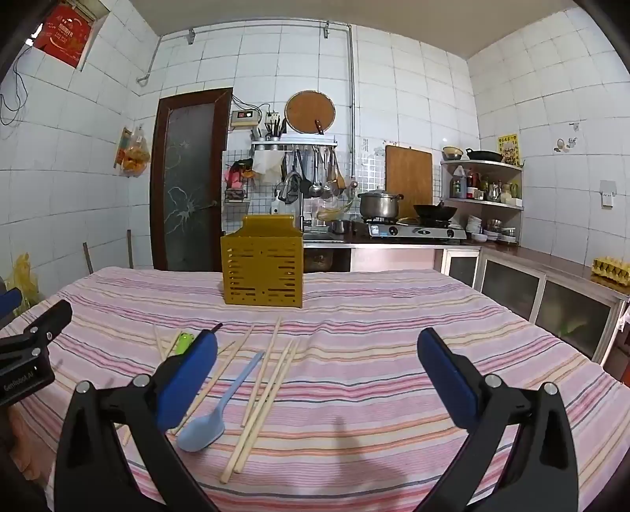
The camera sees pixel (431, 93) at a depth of 164 centimetres.
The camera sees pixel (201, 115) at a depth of 148 centimetres.
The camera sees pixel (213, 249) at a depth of 172 centimetres.
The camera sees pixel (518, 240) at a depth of 145 centimetres.
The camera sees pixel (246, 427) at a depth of 17 centimetres.
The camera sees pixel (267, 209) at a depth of 168 centimetres.
